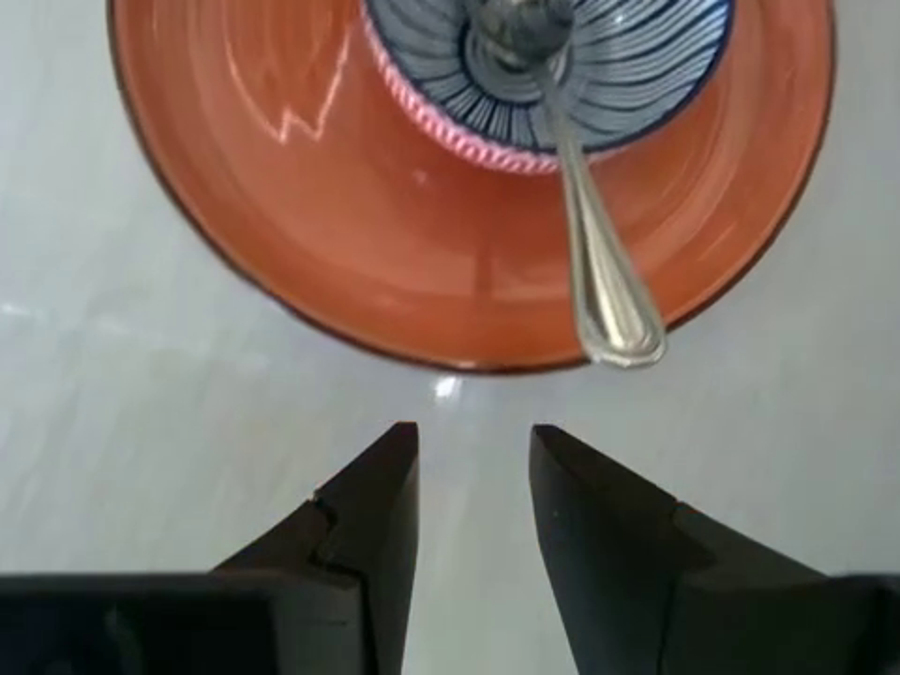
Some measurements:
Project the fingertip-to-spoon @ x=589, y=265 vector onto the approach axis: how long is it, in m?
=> 0.047 m
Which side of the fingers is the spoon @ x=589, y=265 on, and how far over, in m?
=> Right by 0.030 m
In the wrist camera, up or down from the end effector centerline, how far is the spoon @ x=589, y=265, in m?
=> Up by 0.023 m
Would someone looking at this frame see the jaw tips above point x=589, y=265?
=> No
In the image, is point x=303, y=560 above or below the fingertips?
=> Below
